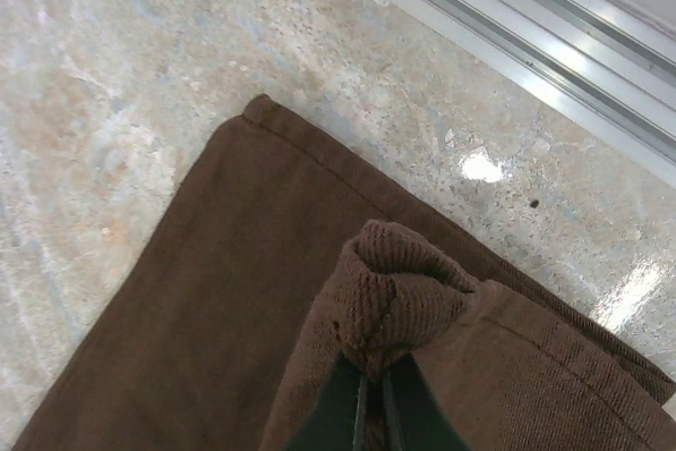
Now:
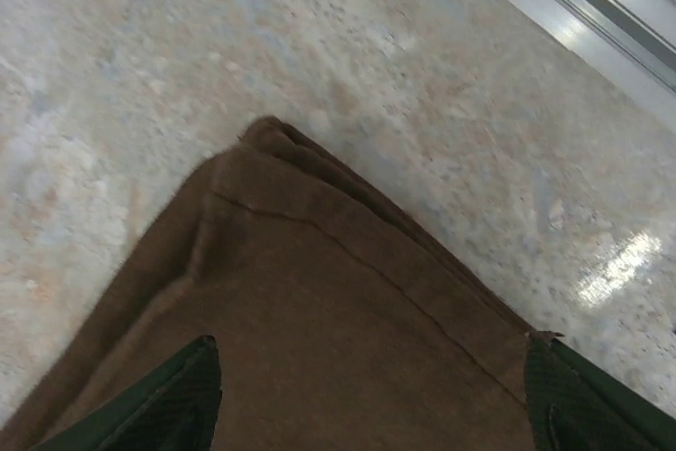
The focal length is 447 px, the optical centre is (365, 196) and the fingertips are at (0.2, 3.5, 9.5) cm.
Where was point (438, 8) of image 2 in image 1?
[368, 21]
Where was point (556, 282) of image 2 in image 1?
[454, 182]
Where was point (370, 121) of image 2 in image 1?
[331, 93]
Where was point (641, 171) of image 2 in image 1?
[496, 105]
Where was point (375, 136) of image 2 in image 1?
[334, 102]
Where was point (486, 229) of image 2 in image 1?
[407, 153]
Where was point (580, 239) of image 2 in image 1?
[465, 152]
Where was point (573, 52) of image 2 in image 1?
[449, 39]
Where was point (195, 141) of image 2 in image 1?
[220, 117]
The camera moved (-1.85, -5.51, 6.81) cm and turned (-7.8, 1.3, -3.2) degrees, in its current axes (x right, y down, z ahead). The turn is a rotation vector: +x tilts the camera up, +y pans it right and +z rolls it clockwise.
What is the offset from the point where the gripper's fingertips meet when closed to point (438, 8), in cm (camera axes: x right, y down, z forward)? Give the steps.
In image 1: (368, 21)
Lens distortion: small
Corrected for the turn = (368, 21) rotated by (7.8, -1.3, 3.2) degrees = (370, -53)
Disparity in x = 370 - 438 = -68 px
Pixels from centre = 370 - 365 = 5 px
Depth = (focal length * move right - pixels from centre * move ahead) / disparity = (447 * (-1.85) - 5 * 6.81) / (-68) = (-826.95 - 34.05) / (-68) = -861 / (-68) = 12.7 cm
Right of the camera = (x - centre x) * depth / focal length = (438 - 365) * 12.7 / 447 = 2.1 cm
Down from the camera = (y - centre y) * depth / focal length = (8 - 196) * 12.7 / 447 = -5.3 cm
From the fingertips = (right, down, depth) - fingertips = (2.1, -5.3, 12.7) - (0.2, 3.5, 9.5) = (1.9, -8.8, 3.2) cm
If I closed now, would that point be between the fingertips? no
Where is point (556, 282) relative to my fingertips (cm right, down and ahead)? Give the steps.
In image 1: (454, 182)
Lens distortion: small
Corrected for the turn = (454, 182) rotated by (7.8, -1.3, 3.2) degrees = (447, 125)
Disparity in y = 125 - 282 = -157 px
Pixels from centre = 125 - 196 = -71 px
Depth = (focal length * move down - pixels from centre * move ahead) / disparity = (447 * (-5.51) - (-71) * 6.81) / (-157) = (-2462.97 - (-483.51)) / (-157) = -1979.46 / (-157) = 12.6 cm
Right of the camera = (x - centre x) * depth / focal length = (556 - 365) * 12.6 / 447 = 5.4 cm
Down from the camera = (y - centre y) * depth / focal length = (282 - 196) * 12.6 / 447 = 2.4 cm
From the fingertips = (right, down, depth) - fingertips = (5.4, 2.4, 12.6) - (0.2, 3.5, 9.5) = (5.2, -1.1, 3.1) cm
If I closed now, would that point be between the fingertips? no
